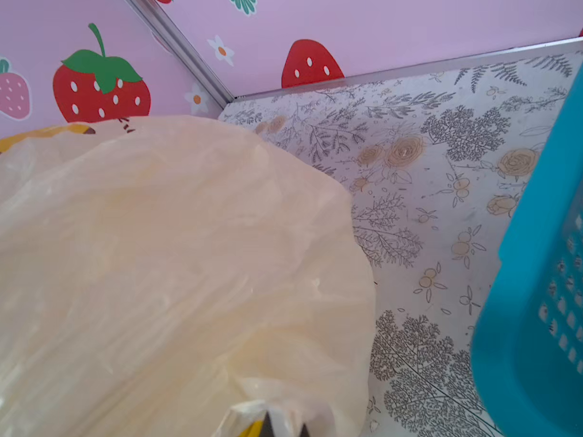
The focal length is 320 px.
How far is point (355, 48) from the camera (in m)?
0.462
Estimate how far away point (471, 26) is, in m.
0.352
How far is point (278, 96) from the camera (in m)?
0.593
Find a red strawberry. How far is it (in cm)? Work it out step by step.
Position in the image: (98, 87)
Edges: (64, 117), (127, 61)
Size in the image = √((127 − 64)² + (117 − 61)²) = 84 px
True size ≈ 15.9 cm
Depth = focal length × true size ÷ size in the image = 320 × 15.9 ÷ 84 = 60.6 cm
